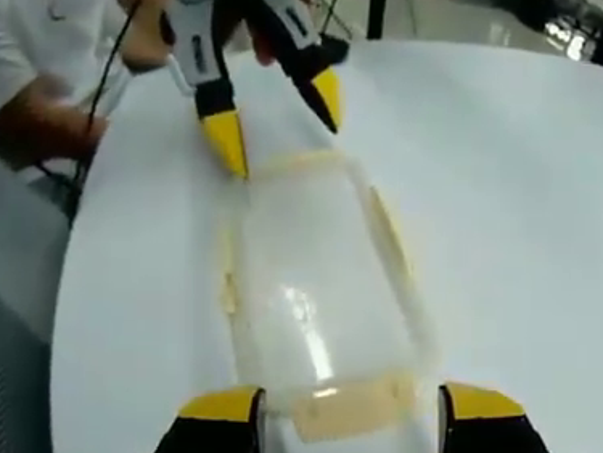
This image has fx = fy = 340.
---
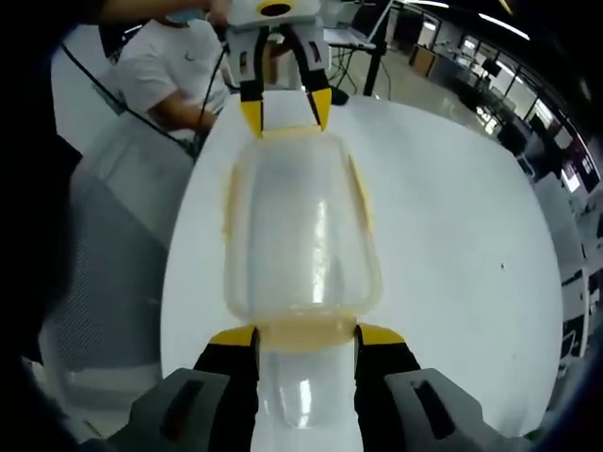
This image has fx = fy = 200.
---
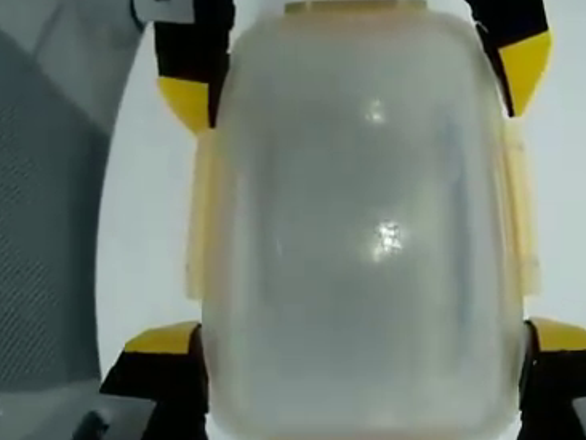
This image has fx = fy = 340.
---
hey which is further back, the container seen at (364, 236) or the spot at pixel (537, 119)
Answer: the spot at pixel (537, 119)
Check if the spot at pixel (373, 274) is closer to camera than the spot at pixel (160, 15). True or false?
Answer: false
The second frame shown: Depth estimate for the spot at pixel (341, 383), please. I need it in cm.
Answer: 18.1 cm
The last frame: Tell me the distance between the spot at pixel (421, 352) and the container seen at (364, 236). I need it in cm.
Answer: 5.5 cm
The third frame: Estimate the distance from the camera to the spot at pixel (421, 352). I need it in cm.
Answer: 12.4 cm
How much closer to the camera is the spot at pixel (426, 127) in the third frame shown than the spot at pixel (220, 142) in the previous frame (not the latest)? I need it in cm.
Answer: 19.6 cm
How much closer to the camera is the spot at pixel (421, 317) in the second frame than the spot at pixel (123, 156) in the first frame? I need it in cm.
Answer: 8.7 cm
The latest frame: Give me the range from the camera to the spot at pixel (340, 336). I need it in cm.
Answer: 13.3 cm
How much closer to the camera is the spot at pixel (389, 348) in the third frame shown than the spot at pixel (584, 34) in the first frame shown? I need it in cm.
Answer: 253.3 cm
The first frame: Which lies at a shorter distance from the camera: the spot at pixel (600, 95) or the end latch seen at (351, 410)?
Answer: the end latch seen at (351, 410)
